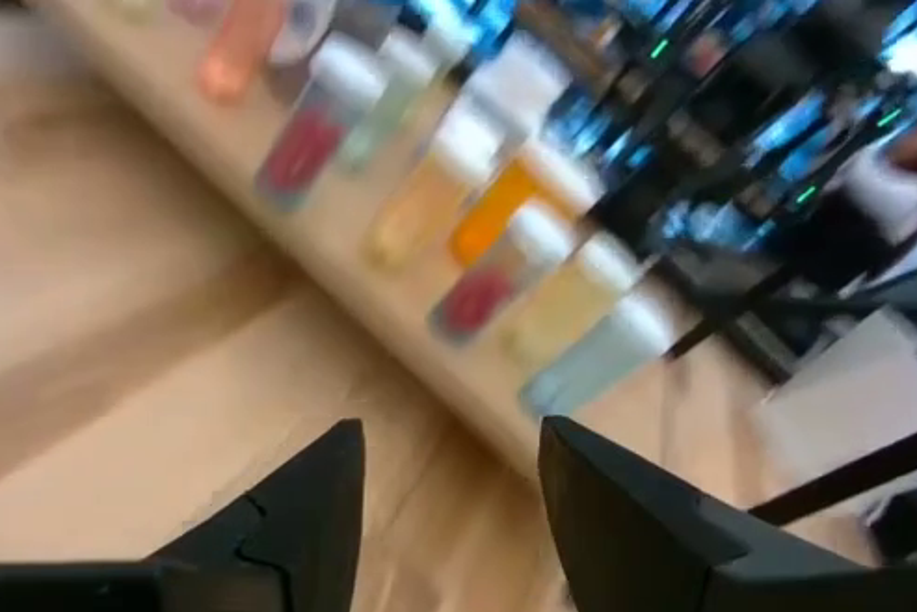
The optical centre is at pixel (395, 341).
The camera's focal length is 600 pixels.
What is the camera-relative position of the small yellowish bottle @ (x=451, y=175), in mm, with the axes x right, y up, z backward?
21, 64, -235
